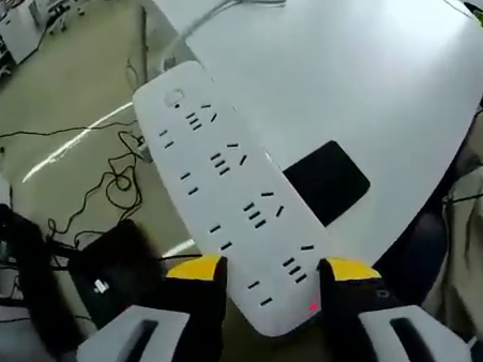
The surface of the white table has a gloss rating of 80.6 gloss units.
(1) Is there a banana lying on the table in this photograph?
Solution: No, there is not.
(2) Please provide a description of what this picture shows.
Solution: A gripper with yellow-tipped black fingers is positioned at a long white power strip beside a white table, with a flat black rectangle on the tabletop and dark cables on the floor.
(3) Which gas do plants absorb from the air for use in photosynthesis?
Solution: Carbon dioxide
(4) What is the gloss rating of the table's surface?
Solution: 80.6 gloss units
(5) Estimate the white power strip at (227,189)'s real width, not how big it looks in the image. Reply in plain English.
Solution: The physical width of the white power strip at (227,189) comes out to 2.8 inches.
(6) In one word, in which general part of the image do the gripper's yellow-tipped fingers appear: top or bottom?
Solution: Bottom
